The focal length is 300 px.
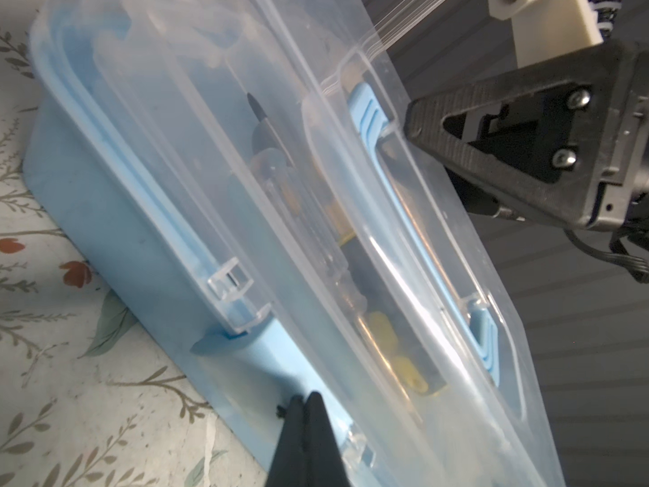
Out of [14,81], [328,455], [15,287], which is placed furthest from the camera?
[14,81]

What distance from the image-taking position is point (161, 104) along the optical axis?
0.076 metres

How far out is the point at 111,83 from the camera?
2.92 inches

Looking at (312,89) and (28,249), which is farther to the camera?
(28,249)

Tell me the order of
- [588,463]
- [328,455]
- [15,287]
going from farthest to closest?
1. [588,463]
2. [15,287]
3. [328,455]

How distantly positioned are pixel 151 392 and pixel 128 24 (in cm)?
13.6

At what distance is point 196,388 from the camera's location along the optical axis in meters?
0.151

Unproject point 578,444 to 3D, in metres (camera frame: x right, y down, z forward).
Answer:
(0.460, 0.341, 0.589)

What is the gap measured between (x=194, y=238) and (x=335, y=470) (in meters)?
0.066

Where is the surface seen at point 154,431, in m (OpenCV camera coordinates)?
(-0.077, 0.079, 0.133)

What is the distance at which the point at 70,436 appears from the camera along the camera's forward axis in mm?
110

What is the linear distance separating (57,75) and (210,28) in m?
0.042

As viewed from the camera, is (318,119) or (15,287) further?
(15,287)

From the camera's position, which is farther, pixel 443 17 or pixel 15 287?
pixel 443 17

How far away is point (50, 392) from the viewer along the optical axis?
10.9 centimetres

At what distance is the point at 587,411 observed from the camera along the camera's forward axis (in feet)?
1.880

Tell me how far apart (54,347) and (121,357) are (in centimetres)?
2.5

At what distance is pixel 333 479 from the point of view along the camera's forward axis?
64 mm

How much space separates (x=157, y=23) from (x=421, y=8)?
2.281ft

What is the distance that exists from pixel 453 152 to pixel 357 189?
0.072m

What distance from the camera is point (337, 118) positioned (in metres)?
0.081

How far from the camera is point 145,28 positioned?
0.245 ft

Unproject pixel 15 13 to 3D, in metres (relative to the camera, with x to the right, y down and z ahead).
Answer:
(-0.155, -0.108, 0.139)
